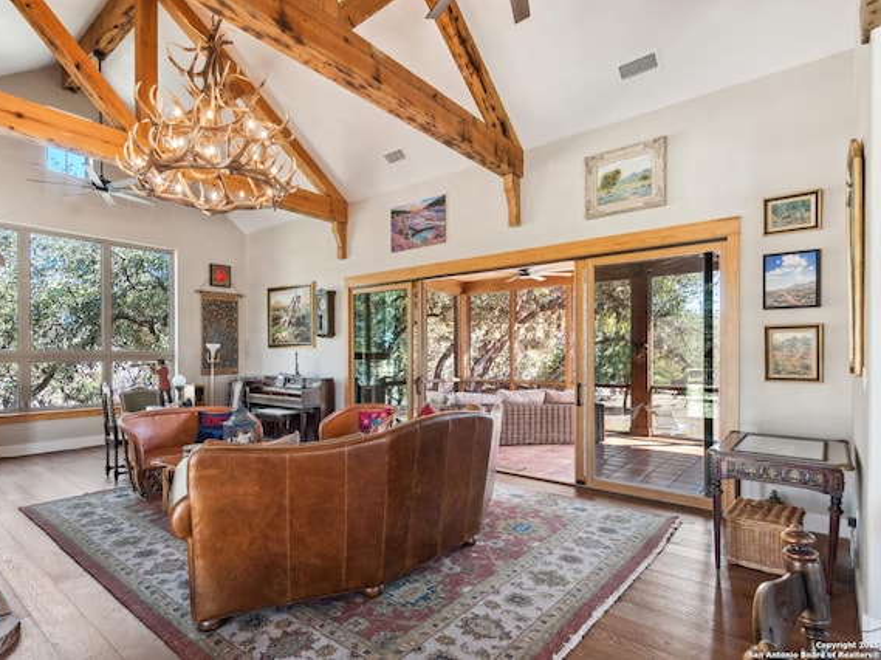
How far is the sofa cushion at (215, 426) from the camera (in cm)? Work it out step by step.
Opposite edges: (197, 415), (231, 415)
Physical span ≈ 32.4 cm
Span in the image = 231 - 197 = 34 px
Focal length ≈ 500 px
Depth = focal length · physical span / span in the image = 500 · 32.4 / 34 = 476.5 cm
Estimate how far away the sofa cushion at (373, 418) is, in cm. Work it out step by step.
Opposite edges: (357, 415), (392, 415)
Physical span ≈ 31.6 cm
Span in the image = 392 - 357 = 35 px
Depth = focal length · physical span / span in the image = 500 · 31.6 / 35 = 451.4 cm
